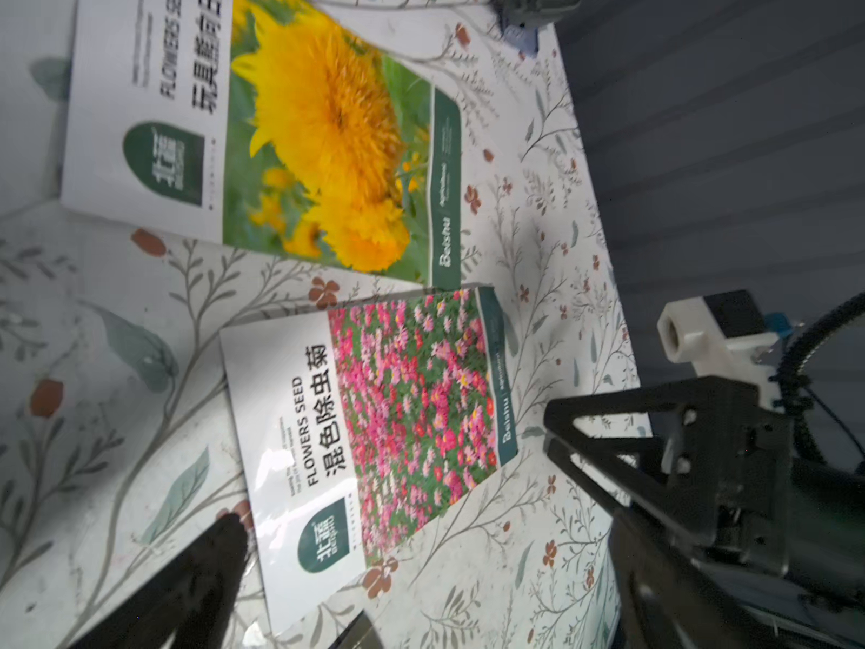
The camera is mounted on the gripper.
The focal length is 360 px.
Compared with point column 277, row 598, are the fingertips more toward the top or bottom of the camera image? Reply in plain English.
The fingertips are closer to the top edge than point column 277, row 598.
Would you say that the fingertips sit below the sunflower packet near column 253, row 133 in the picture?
Yes.
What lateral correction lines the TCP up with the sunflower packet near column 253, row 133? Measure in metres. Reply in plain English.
The side offset from the fingertips to the sunflower packet near column 253, row 133 works out to 0.066 metres to the left.
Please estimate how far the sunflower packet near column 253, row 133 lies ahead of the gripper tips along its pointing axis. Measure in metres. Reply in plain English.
Moving straight along its axis, the tool tip reaches the level of the sunflower packet near column 253, row 133 after 0.098 metres.
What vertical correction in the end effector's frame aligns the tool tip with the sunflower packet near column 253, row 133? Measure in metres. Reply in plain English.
The gripper's vertical error to the sunflower packet near column 253, row 133, expressed in its own frame, is 0.086 metres up.
